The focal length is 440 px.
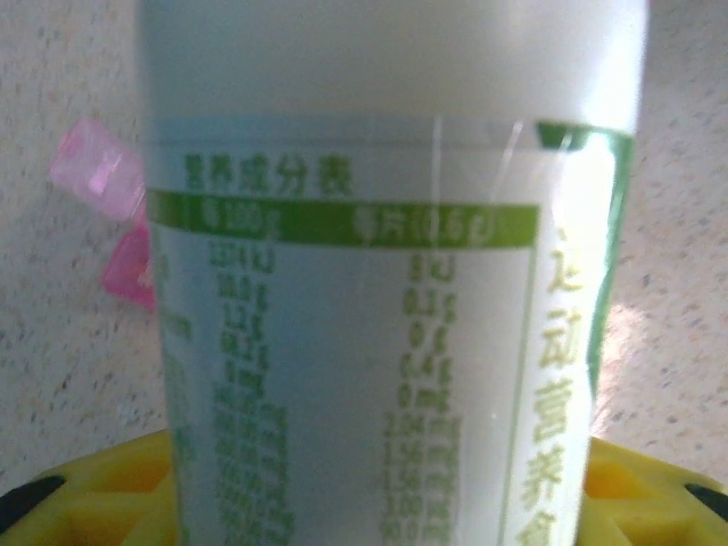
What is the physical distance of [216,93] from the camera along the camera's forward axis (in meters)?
0.042

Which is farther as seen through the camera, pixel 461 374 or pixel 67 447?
pixel 67 447

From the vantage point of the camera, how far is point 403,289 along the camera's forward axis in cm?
4.0

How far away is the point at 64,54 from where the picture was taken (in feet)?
0.798

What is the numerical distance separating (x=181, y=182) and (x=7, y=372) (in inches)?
8.21

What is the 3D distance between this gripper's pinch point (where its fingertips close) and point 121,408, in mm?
146

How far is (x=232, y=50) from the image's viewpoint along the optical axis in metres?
0.041

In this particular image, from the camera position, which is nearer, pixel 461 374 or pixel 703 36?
pixel 461 374

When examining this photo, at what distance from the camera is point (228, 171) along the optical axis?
42 millimetres

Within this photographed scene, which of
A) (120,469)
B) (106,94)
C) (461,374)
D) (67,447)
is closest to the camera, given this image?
(461,374)

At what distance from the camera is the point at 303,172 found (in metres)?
0.040

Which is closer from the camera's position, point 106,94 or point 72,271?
point 72,271

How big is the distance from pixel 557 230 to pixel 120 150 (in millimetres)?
190

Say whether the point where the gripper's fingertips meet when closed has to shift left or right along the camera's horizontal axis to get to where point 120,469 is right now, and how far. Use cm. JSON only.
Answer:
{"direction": "left", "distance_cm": 3.8}

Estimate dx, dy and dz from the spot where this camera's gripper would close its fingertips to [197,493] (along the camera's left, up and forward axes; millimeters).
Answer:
(20, 9, -43)

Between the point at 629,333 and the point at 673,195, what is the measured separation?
81 millimetres

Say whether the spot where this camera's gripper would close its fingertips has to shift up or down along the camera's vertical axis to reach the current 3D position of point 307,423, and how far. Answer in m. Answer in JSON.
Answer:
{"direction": "up", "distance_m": 0.020}

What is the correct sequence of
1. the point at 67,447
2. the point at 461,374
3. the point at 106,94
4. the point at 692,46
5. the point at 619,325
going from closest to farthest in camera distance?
1. the point at 461,374
2. the point at 67,447
3. the point at 619,325
4. the point at 106,94
5. the point at 692,46

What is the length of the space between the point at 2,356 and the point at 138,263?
78 mm

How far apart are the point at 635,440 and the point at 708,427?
0.034 metres

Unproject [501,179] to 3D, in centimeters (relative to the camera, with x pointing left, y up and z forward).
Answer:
(-1.3, 0.9, 4.0)

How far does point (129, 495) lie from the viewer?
0.190 ft

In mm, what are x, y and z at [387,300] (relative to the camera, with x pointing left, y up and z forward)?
(-2, -3, 40)

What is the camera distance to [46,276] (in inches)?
8.09

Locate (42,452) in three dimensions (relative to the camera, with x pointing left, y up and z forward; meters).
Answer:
(0.135, -0.075, 0.183)

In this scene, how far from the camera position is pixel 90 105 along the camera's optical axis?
0.767 ft
